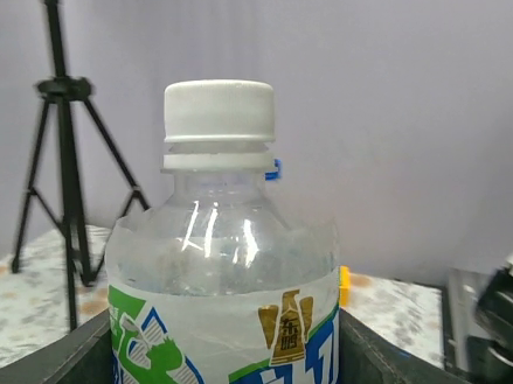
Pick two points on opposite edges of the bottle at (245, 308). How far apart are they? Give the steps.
Real size ≈ 5.6 cm
Edge pixels: (110, 308), (337, 308)
Size in the image = 337 - 110 = 227 px
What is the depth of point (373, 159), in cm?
72.2
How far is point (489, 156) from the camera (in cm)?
66.7
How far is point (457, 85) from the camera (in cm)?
63.9
